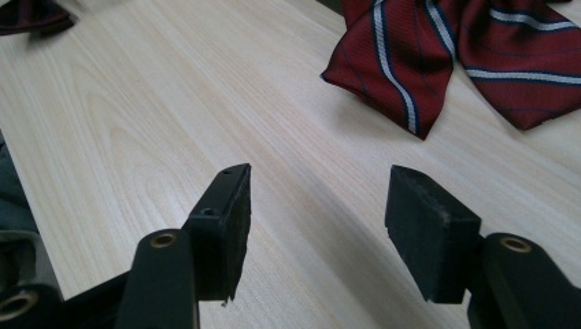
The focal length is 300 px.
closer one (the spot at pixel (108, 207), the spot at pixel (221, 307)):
spot at pixel (221, 307)
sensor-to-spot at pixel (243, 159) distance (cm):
16.8
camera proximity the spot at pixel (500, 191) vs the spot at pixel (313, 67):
spot at pixel (500, 191)
